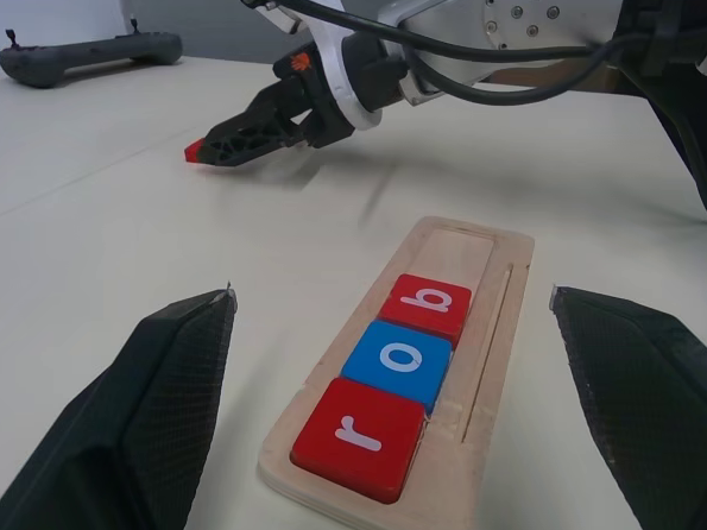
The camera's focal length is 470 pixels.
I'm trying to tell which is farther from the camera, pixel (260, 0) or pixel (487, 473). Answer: Pixel (260, 0) lies farther out.
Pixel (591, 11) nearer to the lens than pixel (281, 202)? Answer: Yes.
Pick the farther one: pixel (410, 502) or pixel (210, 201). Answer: pixel (210, 201)
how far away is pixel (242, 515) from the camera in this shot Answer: Depth: 5 inches.
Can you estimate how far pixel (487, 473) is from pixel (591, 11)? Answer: The distance is about 9 inches.
